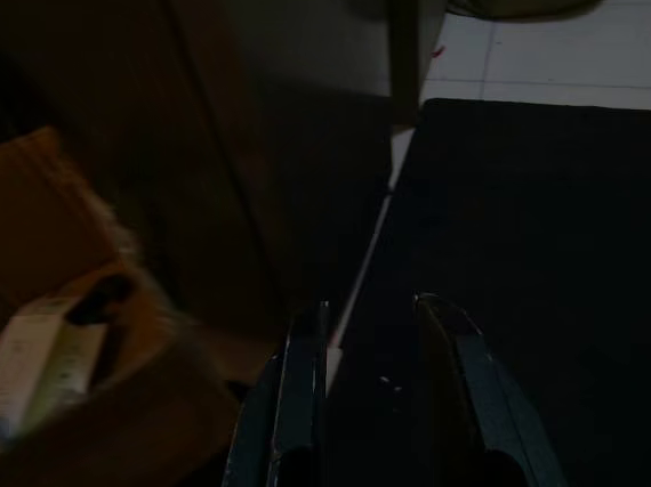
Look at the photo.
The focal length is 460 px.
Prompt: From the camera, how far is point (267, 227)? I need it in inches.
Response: 23.9 in from the camera.

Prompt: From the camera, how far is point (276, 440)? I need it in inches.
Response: 2.7 in from the camera.

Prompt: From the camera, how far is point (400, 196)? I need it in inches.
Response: 41.6 in from the camera.

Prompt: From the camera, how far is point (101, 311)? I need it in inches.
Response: 19.7 in from the camera.

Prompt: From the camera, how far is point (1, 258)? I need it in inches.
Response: 19.0 in from the camera.

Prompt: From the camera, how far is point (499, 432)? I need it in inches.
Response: 2.7 in from the camera.

